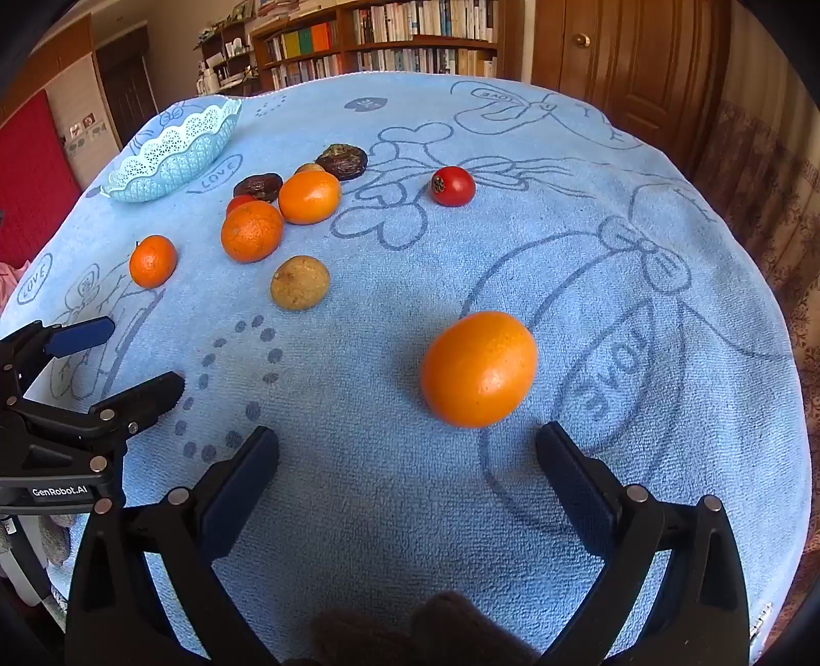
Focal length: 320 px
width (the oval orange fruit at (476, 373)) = 0.04 meters
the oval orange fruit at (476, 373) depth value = 0.09 meters
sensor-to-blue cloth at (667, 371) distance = 0.11 meters
